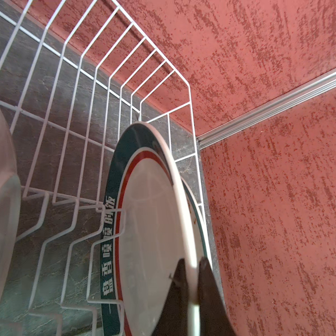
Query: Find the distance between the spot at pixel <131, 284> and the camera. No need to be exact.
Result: 182 millimeters
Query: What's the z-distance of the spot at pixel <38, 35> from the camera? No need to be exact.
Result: 296 millimeters
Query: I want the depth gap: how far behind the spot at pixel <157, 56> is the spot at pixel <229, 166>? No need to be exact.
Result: 236 millimeters
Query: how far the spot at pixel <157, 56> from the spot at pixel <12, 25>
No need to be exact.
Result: 222 millimeters
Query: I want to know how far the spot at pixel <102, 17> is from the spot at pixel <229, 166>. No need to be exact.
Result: 494 millimeters
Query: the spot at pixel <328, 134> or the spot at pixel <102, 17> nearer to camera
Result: the spot at pixel <102, 17>
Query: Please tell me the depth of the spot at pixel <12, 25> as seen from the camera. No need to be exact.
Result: 274 millimeters
